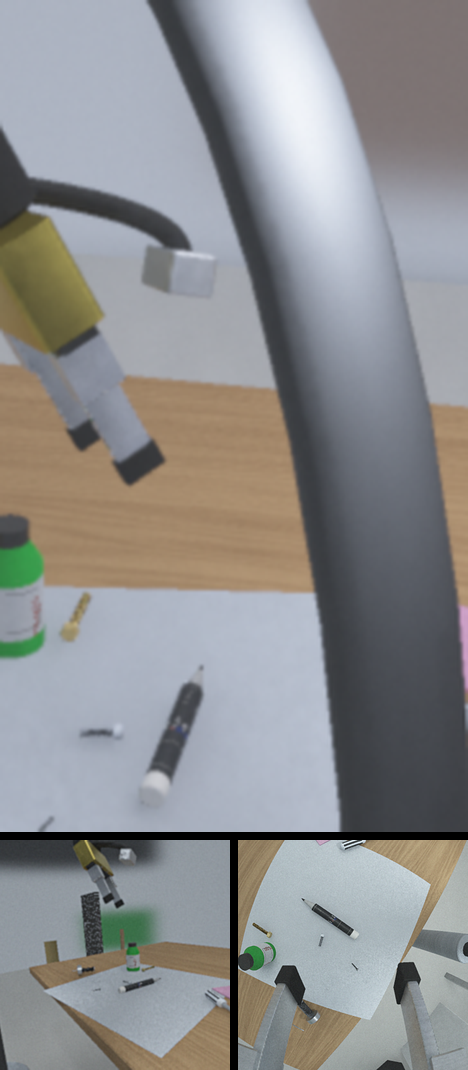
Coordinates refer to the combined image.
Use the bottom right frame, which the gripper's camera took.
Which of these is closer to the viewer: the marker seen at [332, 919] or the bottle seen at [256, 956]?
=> the bottle
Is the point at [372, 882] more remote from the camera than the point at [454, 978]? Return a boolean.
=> false
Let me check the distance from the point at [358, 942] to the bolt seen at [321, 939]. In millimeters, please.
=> around 82 mm
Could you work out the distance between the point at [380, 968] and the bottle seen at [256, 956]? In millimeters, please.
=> around 268 mm
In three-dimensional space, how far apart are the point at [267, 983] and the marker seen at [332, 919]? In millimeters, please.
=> around 227 mm
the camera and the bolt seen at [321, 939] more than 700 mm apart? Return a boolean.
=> false
